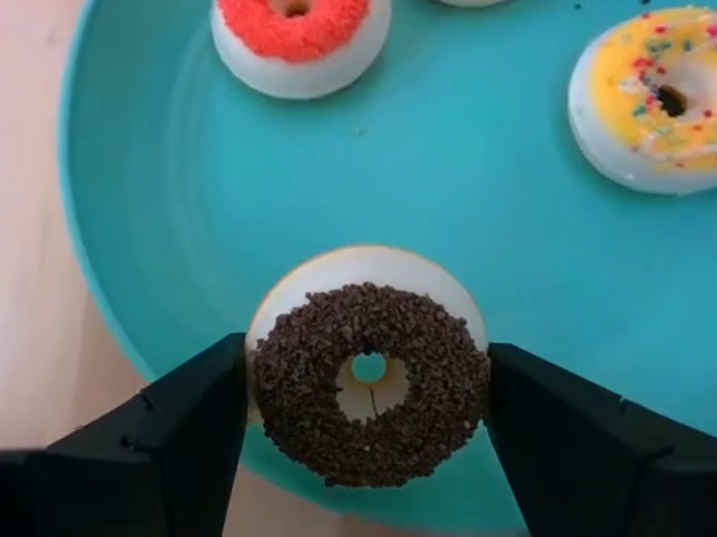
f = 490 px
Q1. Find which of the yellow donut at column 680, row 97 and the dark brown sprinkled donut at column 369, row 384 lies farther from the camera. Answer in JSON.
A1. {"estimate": "yellow donut"}

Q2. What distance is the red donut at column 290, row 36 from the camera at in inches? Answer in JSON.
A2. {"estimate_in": 4.8}

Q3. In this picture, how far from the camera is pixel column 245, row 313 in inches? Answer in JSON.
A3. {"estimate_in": 5.1}

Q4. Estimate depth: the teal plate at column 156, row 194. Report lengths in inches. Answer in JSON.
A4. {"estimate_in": 5.1}

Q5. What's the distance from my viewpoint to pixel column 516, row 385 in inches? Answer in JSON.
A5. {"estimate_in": 3.4}

